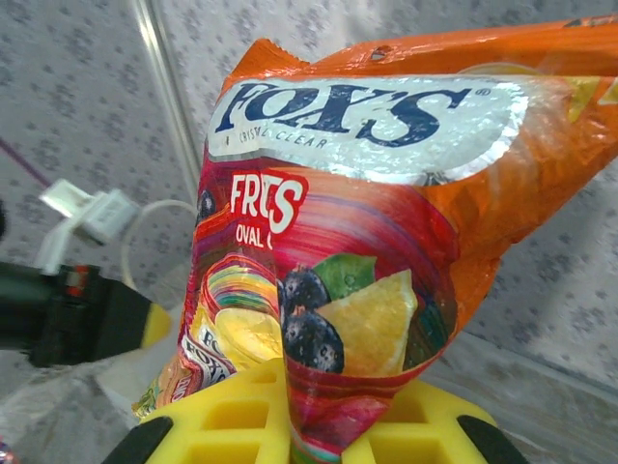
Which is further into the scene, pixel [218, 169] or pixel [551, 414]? pixel [551, 414]
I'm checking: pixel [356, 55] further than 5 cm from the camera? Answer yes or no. yes
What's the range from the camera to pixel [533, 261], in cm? 48 cm
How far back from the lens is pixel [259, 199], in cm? 9 cm
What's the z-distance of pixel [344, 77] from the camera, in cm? 10 cm
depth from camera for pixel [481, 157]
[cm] 6 cm
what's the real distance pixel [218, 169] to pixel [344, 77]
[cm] 4 cm
